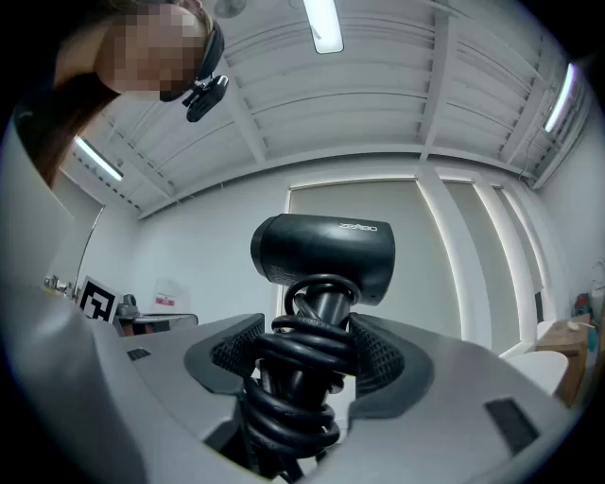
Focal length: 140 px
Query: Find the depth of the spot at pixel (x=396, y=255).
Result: Maybe 1.17 metres.
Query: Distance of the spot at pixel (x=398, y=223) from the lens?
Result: Its depth is about 1.30 metres.
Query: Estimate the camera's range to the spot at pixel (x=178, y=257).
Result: It's about 1.53 metres away.
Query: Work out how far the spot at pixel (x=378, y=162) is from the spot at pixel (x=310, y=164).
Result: Roughly 0.84 metres.
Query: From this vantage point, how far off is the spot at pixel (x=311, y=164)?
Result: About 1.67 metres from the camera.
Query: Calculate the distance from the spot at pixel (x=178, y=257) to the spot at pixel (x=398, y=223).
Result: The distance is about 2.68 metres.
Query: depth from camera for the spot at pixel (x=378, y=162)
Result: Depth: 1.47 metres.
